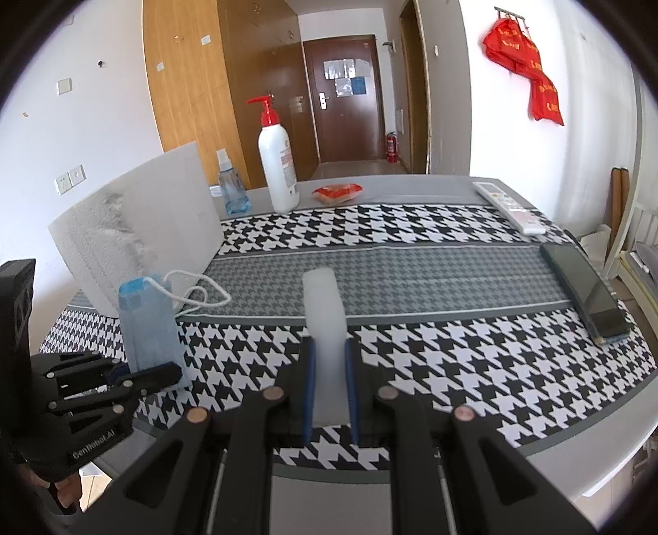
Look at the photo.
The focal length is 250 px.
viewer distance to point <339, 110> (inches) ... 120.5
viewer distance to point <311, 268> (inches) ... 10.9
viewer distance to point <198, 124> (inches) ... 45.6
